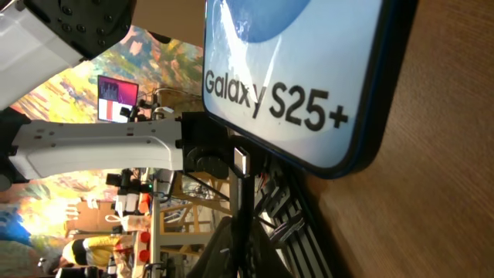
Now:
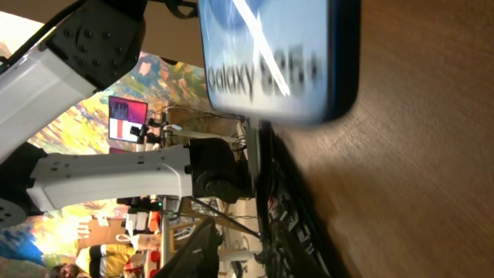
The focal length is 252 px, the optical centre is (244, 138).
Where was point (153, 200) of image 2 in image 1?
[143, 182]
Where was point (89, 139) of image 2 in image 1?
[78, 120]
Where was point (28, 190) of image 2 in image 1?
[10, 158]
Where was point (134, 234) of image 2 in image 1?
[124, 215]
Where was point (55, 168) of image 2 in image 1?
[39, 136]
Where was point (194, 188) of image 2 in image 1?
[185, 162]
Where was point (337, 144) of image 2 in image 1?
hidden
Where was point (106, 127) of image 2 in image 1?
[95, 108]
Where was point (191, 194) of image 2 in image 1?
[181, 168]
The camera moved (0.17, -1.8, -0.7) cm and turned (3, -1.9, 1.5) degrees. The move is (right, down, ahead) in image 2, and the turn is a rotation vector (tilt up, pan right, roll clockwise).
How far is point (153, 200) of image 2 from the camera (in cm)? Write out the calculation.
Same point in image 1: (143, 182)
Lens distortion: small
With the camera's turn undone = (143, 182) rotated by (-3, 1.9, -1.5) degrees = (153, 198)
Disparity in y = 198 - 200 = -2 px, too small to triangulate
Estimated depth ~ 156.0 cm
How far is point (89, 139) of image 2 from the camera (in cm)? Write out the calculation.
Same point in image 1: (78, 120)
Lens distortion: small
With the camera's turn undone = (78, 120) rotated by (-3, 1.9, -1.5) degrees = (90, 138)
Disparity in x = 90 - 89 = 1 px, too small to triangulate
Estimated depth ~ 246.6 cm
